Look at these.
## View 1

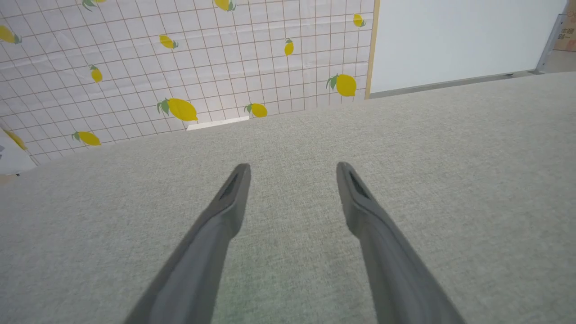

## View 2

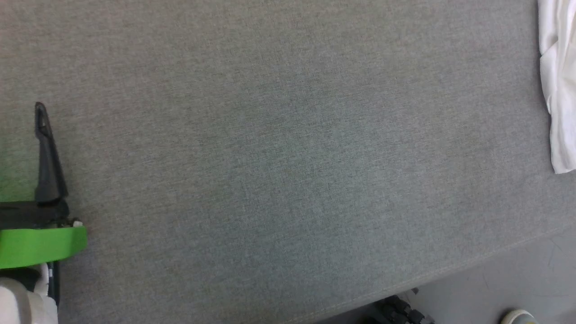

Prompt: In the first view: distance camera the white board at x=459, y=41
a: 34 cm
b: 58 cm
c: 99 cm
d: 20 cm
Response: c

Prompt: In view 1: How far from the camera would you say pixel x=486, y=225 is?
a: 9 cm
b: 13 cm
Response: b

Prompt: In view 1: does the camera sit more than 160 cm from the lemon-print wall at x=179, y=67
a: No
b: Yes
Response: a

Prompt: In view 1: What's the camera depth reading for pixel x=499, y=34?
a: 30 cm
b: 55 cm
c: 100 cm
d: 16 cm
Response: c

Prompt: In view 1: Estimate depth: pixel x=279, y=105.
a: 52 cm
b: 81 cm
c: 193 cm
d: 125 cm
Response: b

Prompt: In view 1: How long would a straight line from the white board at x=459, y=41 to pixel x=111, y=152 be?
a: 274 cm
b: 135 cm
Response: b

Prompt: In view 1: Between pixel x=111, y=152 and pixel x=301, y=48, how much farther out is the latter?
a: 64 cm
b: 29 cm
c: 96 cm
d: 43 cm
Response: d

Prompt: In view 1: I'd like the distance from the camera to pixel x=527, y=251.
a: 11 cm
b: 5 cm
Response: a

